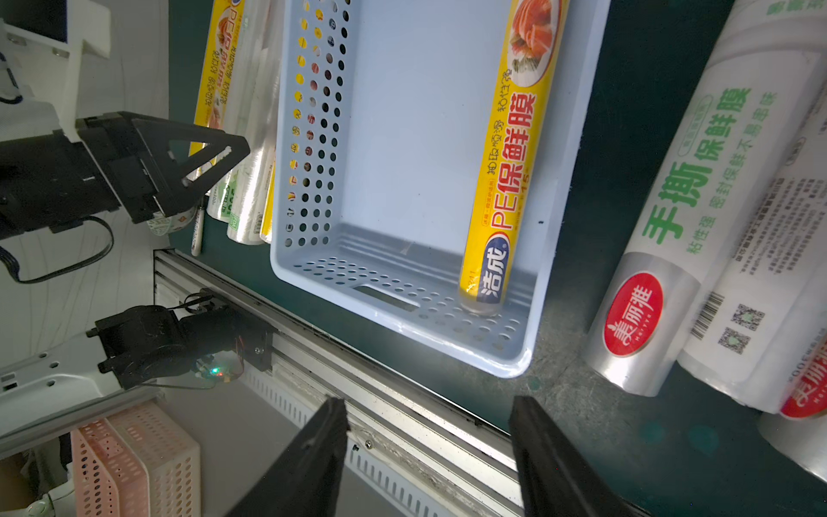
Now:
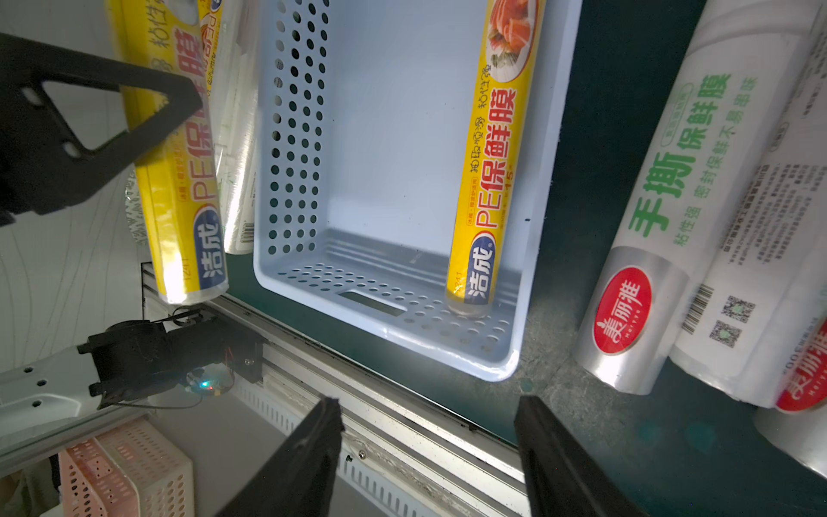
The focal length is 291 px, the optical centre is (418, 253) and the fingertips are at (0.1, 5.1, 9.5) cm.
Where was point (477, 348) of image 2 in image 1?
[489, 346]
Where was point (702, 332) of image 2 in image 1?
[711, 338]
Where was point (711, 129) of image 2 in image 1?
[729, 141]
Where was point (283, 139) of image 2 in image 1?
[302, 134]
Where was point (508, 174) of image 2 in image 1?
[524, 177]
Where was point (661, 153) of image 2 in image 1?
[678, 162]
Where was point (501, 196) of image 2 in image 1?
[517, 199]
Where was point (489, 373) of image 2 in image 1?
[501, 370]
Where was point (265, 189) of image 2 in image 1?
[283, 183]
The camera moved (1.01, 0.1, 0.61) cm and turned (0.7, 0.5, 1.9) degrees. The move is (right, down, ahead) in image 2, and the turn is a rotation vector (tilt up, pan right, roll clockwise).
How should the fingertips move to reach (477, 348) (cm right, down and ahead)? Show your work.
Same point in image 1: (489, 346)
Lens distortion: small
Without the rotation = (489, 346) rotated by (-0.7, -0.5, -1.9) degrees = (490, 347)
Shift in x = 490 - 477 = 13 px
Pixels from centre = 490 - 418 = 72 px
Depth = (focal length * move right - pixels from centre * move ahead) / shift = (291 * 1.01 - 72 * 0.61) / 13 = (293.91 - 43.92) / 13 = 249.99 / 13 = 19.2 cm
Right of the camera ≈ 3.9 cm
Down from the camera ≈ 5.8 cm
Offset = (right, down, depth) - fingertips = (3.9, 5.8, 19.2) - (0.1, 5.1, 9.5) = (3.8, 0.7, 9.7) cm
Between the fingers? no
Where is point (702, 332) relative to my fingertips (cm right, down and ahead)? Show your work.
Same point in image 1: (711, 338)
Lens distortion: small
Without the rotation = (711, 338) rotated by (-0.7, -0.5, -1.9) degrees = (710, 331)
Shift in x = 710 - 702 = 8 px, too small to triangulate
Depth ≈ 15.9 cm
Right of the camera ≈ 15.6 cm
Down from the camera ≈ 4.0 cm
Offset = (right, down, depth) - fingertips = (15.6, 4.0, 15.9) - (0.1, 5.1, 9.5) = (15.5, -1.1, 6.4) cm
Between the fingers? no
